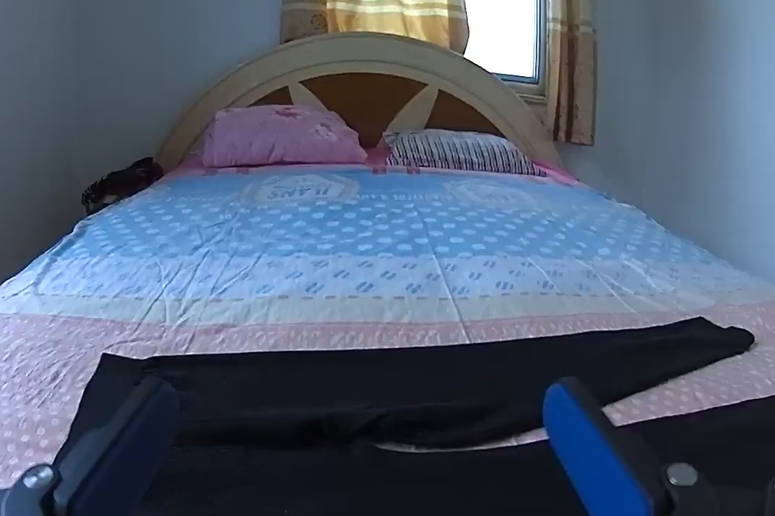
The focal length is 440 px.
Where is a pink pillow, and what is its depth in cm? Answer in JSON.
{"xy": [284, 136], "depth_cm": 151.1}
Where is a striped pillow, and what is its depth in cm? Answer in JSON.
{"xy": [457, 150], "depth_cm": 166.4}
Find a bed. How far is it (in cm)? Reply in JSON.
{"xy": [370, 255], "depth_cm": 77.5}
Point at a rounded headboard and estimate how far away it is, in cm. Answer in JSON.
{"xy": [363, 53], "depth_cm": 179.3}
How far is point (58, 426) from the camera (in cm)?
33.4
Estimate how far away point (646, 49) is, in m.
1.810
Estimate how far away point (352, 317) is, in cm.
57.3
